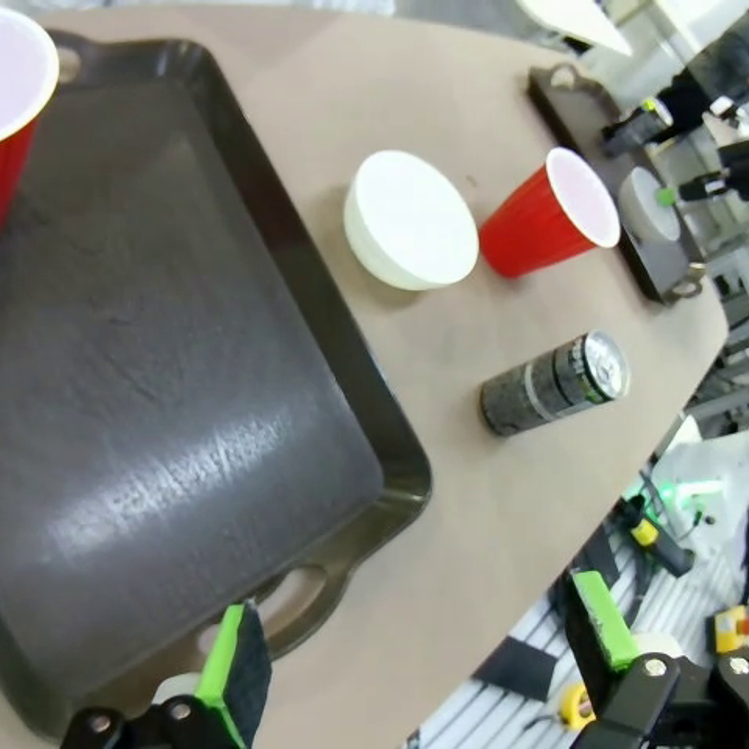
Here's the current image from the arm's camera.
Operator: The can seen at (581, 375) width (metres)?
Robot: Around 0.048 metres across.
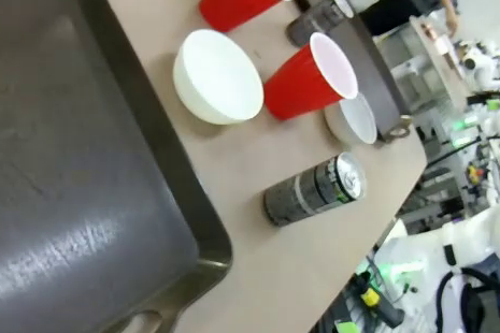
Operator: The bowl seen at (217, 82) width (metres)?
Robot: Around 0.107 metres across.
